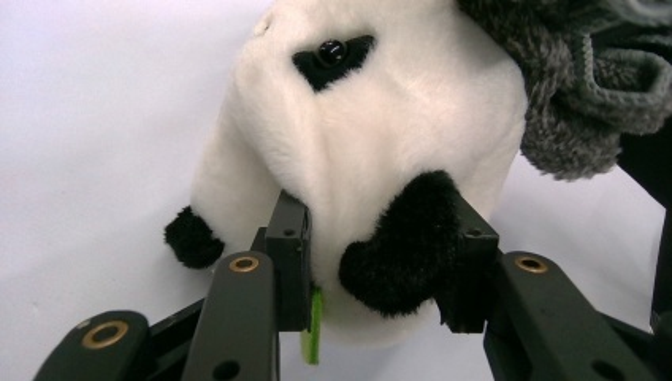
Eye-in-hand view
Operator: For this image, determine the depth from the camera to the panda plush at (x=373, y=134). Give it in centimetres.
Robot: 9.1 cm
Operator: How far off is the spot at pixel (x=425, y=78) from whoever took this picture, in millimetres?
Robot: 115 mm
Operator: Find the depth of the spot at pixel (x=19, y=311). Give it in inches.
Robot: 4.9 in
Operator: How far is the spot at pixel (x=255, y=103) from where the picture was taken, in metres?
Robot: 0.093 m
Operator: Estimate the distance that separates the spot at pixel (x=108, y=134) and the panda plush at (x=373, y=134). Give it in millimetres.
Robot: 150 mm
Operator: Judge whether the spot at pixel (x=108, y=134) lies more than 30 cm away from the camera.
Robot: no
